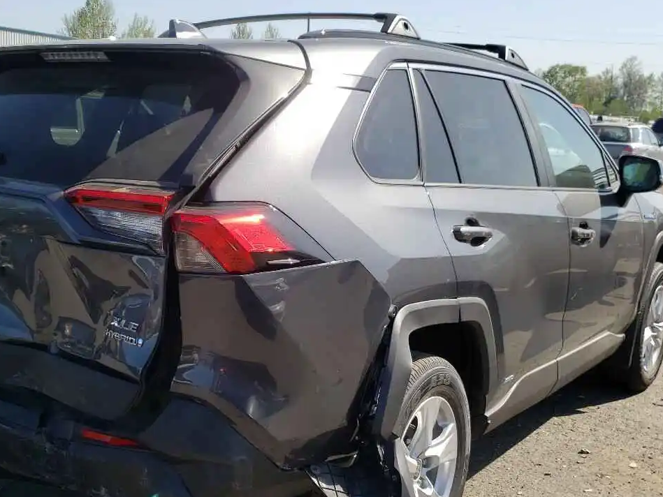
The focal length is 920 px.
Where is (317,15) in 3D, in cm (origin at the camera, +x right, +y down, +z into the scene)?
(-7, -114, 458)

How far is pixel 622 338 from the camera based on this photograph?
5.47 m

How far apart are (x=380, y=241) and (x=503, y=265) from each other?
36.1 inches

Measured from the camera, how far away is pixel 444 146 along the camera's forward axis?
146 inches

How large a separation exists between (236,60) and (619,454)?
10.5ft

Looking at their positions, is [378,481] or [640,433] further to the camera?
[640,433]

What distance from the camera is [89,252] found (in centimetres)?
268

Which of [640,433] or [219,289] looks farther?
[640,433]

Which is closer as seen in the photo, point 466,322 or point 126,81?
point 126,81

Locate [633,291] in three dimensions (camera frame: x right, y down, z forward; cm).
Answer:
(174, 25, 546)

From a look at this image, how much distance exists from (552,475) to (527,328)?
0.96 m

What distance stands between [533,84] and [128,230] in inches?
111

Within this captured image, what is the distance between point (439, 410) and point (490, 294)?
525 millimetres

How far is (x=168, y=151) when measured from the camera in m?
2.74

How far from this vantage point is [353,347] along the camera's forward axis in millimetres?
2922

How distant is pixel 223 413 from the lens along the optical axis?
2.62m

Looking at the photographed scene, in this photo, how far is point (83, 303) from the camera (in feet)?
8.93

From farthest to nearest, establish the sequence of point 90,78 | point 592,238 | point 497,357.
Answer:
point 592,238 → point 497,357 → point 90,78

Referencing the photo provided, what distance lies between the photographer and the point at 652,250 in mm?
5684

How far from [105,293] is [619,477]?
3.03m

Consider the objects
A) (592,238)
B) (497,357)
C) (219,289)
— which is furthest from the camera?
(592,238)

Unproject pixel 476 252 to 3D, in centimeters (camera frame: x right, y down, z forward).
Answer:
(56, 2, 361)

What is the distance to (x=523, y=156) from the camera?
436 centimetres
